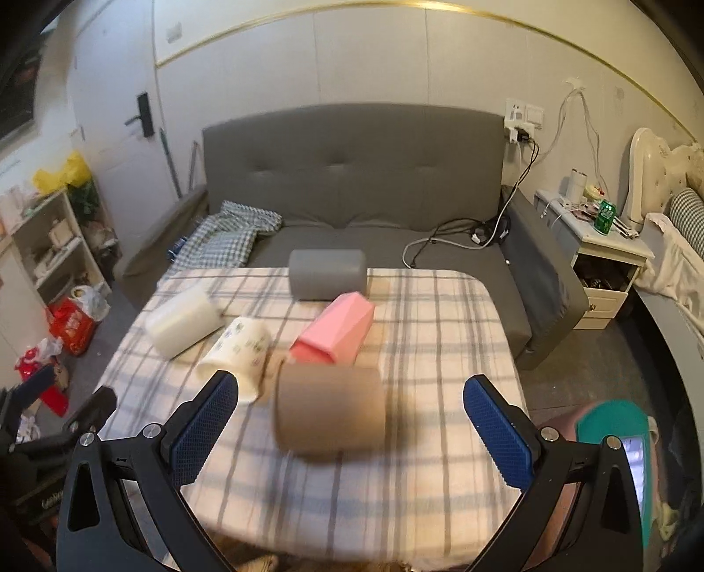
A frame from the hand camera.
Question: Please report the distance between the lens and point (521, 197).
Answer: ~79.0 centimeters

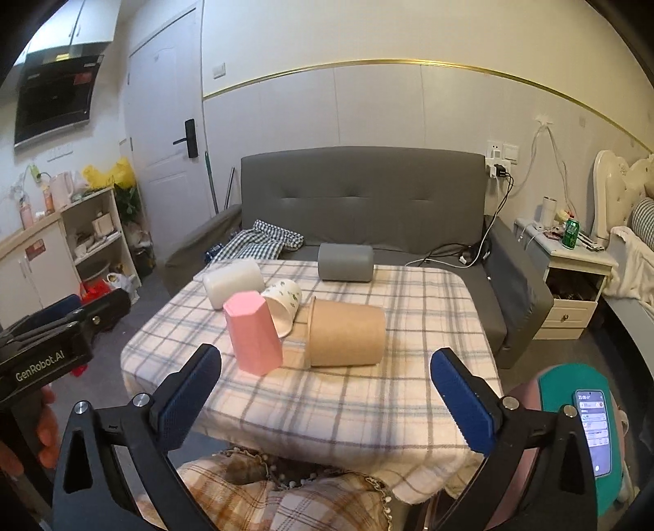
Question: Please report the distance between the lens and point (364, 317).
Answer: ~28.1 centimeters

